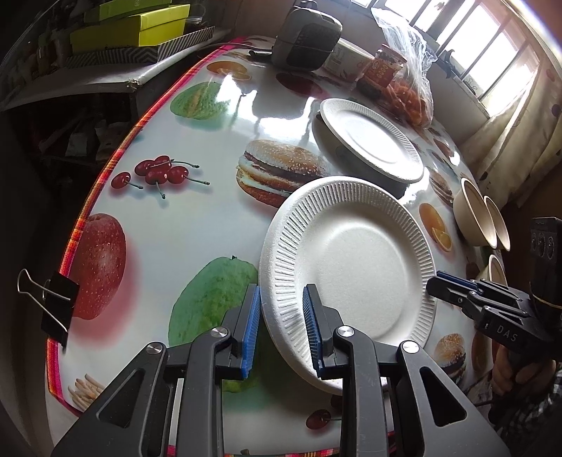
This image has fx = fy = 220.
- depth from camera for the point at (x=274, y=162)
a. 0.106 meters b. 0.196 meters
- b. 0.196 meters
- In the actual world, the point at (x=224, y=146) is how far from the point at (x=155, y=351)?
a. 0.178 meters b. 0.320 meters
- a. 0.178 meters
- How far is it from the point at (x=270, y=61) over to the point at (x=110, y=164)?
a. 0.695 meters b. 0.086 meters c. 0.346 meters d. 0.172 meters
- c. 0.346 meters
- Is the point at (x=260, y=399) at a shallower depth than the point at (x=110, y=164)?
a. Yes b. No
- a. Yes
- Estimate how far from the lens the point at (x=155, y=351) is.
a. 0.534 meters b. 0.129 meters c. 0.263 meters d. 0.064 meters
- d. 0.064 meters
- In the actual world, the point at (x=260, y=399) is how far from the point at (x=138, y=321)?
a. 0.043 meters b. 0.094 meters
- b. 0.094 meters
- closer one? the point at (x=224, y=146) / the point at (x=138, y=321)
a. the point at (x=224, y=146) b. the point at (x=138, y=321)
- b. the point at (x=138, y=321)
- Estimate how far from the lens the point at (x=270, y=61) is.
a. 0.313 meters b. 0.488 meters
- a. 0.313 meters
